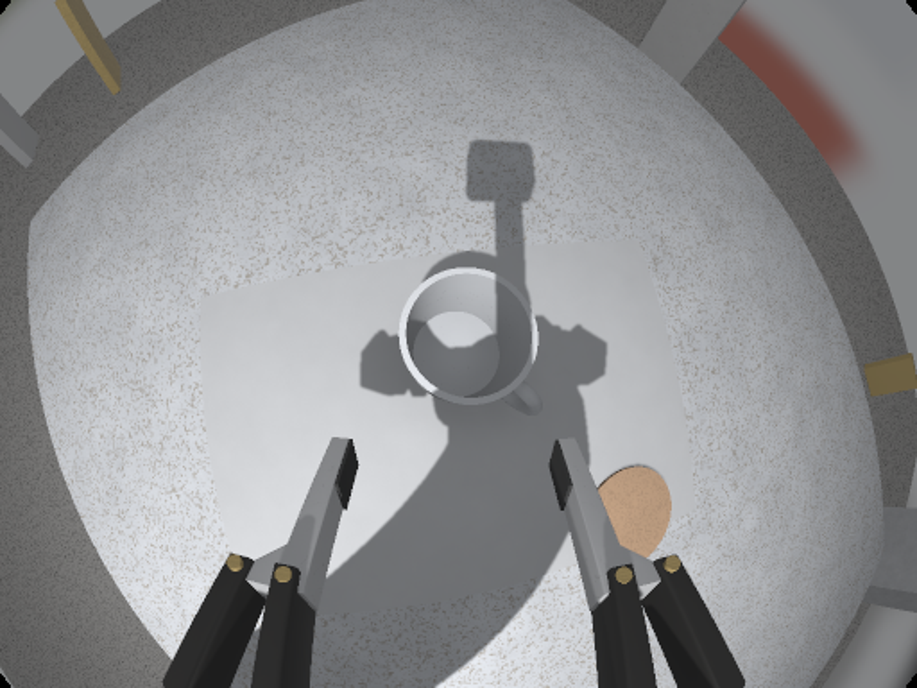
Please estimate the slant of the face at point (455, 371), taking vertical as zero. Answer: 90 deg
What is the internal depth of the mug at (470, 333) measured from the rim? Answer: 6.6 centimeters
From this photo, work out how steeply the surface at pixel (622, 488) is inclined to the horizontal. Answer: 0 deg
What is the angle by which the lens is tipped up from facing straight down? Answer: 14 deg
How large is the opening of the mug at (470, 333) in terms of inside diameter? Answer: 7.6 centimeters
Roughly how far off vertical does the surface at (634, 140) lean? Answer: 90 deg
